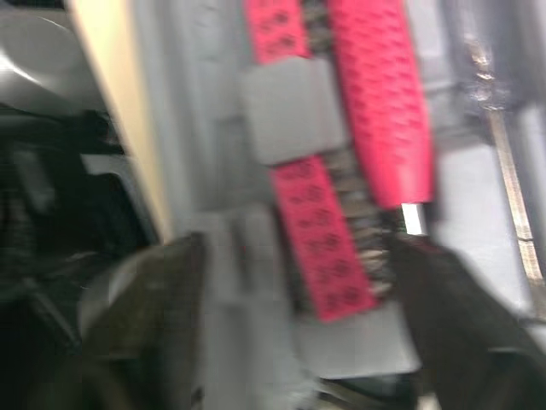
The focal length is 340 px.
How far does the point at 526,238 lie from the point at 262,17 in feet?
0.337

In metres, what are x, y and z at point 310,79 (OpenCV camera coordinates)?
(0.011, -0.037, 0.099)

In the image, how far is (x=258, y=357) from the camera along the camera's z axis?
0.115m

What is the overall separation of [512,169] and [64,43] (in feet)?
1.062

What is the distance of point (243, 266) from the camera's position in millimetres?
111

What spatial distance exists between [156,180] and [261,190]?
4.5 cm

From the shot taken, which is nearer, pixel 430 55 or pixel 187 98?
pixel 430 55

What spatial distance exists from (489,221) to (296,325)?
0.066m

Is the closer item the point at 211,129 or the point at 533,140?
the point at 533,140

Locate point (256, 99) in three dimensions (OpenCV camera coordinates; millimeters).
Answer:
(-5, -32, 102)

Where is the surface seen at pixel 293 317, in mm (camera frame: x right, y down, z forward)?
(7, 38, 111)

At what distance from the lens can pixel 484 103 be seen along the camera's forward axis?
97 millimetres

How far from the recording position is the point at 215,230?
11.3 centimetres

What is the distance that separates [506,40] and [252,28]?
7.4cm

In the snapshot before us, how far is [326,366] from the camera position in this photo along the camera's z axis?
10.3 centimetres

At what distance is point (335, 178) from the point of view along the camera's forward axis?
10.3cm

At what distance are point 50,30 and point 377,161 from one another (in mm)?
301

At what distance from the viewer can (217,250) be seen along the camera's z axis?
0.369 feet

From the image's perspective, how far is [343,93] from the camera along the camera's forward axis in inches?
4.00

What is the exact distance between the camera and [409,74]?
0.303ft
